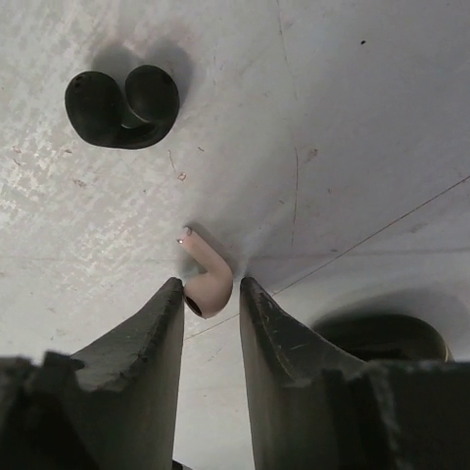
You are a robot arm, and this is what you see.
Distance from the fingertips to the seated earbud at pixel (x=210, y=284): 0.8 centimeters.
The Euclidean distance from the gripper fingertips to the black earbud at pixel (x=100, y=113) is 7.3 centimeters.
